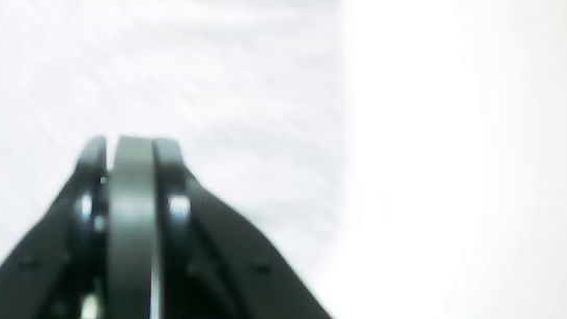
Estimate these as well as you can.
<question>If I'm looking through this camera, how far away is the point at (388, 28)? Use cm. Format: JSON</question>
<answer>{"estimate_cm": 29.2}</answer>
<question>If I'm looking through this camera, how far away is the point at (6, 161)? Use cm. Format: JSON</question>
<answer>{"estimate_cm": 19.2}</answer>
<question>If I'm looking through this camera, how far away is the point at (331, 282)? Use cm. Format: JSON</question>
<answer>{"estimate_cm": 21.7}</answer>
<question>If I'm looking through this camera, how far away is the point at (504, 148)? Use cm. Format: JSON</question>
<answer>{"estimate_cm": 27.9}</answer>
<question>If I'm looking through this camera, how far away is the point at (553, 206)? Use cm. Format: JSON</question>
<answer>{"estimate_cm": 27.3}</answer>
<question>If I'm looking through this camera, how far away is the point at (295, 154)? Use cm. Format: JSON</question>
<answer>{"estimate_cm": 23.9}</answer>
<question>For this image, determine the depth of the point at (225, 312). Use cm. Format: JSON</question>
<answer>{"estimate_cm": 7.8}</answer>
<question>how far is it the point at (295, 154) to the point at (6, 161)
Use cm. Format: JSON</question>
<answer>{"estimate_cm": 11.4}</answer>
